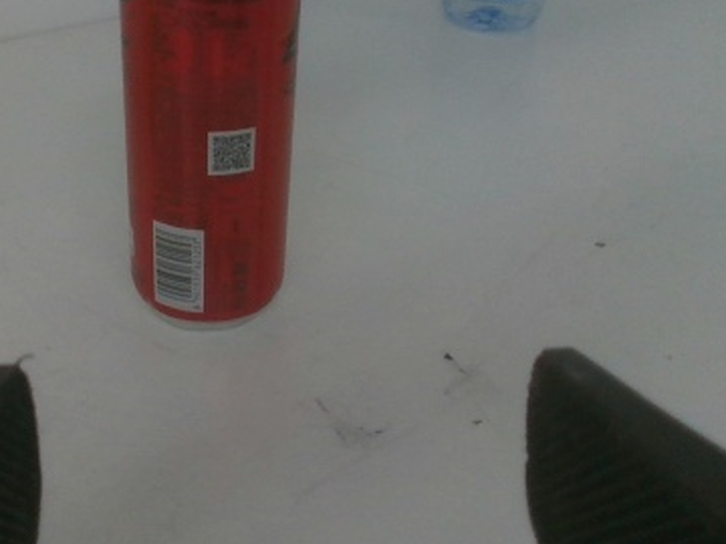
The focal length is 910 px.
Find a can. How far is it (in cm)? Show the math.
Pixel: (206, 91)
Endpoints: (124, 94), (293, 94)
Size in pixels = 293 - 124 = 169 px
Actual size ≈ 5.5 cm
Depth = focal length · actual size / size in pixels = 910 · 5.5 / 169 = 29.6 cm
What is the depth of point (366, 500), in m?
0.268
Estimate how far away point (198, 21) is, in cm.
26.4
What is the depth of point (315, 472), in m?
0.277
